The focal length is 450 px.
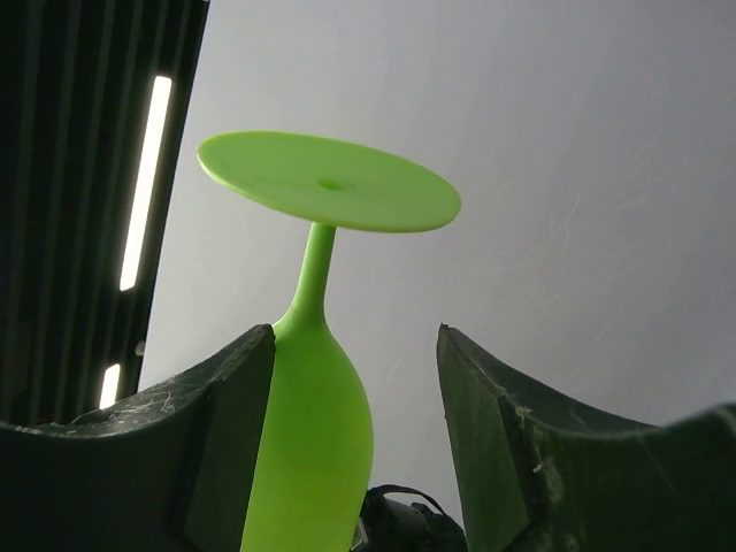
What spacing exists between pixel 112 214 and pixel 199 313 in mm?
1596

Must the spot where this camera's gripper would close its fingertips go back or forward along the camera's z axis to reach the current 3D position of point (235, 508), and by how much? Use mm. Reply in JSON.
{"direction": "back", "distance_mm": 46}

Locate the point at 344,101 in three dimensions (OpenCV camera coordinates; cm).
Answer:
(-2.6, -27.1, 68.1)

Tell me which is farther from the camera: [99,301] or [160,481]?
[99,301]

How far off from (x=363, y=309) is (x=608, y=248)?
38.7cm

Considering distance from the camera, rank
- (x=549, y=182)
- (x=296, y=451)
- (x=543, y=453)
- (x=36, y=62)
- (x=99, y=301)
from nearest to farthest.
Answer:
1. (x=543, y=453)
2. (x=296, y=451)
3. (x=549, y=182)
4. (x=36, y=62)
5. (x=99, y=301)

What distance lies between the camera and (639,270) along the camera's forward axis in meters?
0.641

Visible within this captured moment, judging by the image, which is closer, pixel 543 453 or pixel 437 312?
pixel 543 453

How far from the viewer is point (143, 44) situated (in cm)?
193.6

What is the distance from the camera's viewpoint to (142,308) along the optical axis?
265.8cm

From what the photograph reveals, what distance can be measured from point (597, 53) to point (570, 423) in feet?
2.179

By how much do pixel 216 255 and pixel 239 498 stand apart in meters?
0.748

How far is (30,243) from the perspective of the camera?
1842 millimetres

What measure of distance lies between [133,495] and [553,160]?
26.60 inches

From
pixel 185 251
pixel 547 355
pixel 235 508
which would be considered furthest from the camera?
pixel 185 251

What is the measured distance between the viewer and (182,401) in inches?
3.25

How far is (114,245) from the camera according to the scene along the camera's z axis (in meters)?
2.245

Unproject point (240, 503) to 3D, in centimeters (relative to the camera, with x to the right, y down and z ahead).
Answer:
(-2.9, 5.4, 10.8)

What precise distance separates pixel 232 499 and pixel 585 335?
695 millimetres

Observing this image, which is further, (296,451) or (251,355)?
(296,451)

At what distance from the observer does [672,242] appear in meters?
0.619

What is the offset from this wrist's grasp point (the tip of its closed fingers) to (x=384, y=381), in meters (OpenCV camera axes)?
(0.043, 0.160, 0.656)

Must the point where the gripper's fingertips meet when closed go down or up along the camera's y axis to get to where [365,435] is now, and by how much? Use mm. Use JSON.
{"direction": "down", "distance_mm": 44}

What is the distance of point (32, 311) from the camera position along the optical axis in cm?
195.1

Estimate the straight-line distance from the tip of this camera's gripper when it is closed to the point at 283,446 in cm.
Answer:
4.8

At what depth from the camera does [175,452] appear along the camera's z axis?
7.0cm

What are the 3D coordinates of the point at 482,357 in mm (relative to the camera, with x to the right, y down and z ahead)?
(30, 19, 111)
